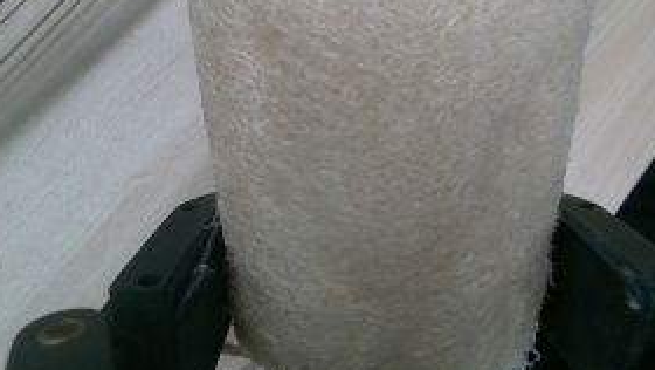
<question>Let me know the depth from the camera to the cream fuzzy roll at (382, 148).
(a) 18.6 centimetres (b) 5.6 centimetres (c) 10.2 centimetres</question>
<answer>b</answer>
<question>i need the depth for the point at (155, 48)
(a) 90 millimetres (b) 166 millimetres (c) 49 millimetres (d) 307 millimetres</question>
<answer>b</answer>
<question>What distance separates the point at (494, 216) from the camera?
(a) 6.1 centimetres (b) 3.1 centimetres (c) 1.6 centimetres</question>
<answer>a</answer>
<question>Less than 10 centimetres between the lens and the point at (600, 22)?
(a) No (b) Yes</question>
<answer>a</answer>
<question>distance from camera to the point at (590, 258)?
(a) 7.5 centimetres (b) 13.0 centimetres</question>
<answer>a</answer>
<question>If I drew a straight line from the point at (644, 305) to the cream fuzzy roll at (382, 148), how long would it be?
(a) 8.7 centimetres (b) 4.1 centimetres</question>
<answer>b</answer>
